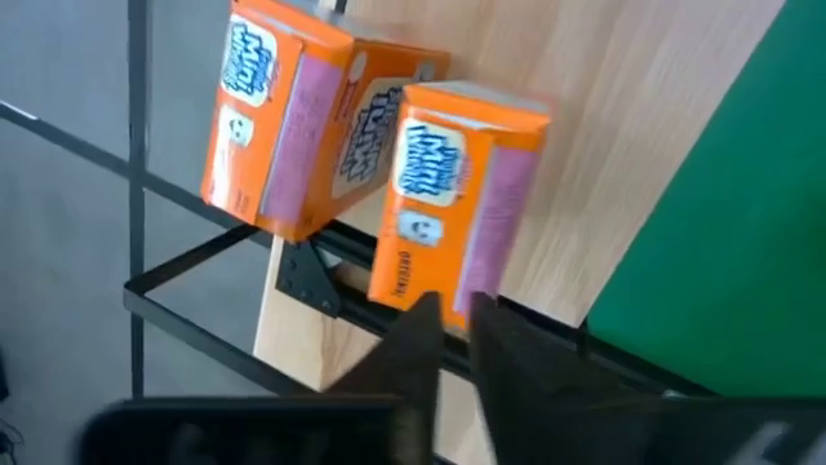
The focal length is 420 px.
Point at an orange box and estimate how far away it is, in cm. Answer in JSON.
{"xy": [471, 128], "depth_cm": 11.1}
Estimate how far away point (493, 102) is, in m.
0.118
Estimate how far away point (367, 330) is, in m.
0.342
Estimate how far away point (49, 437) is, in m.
2.427
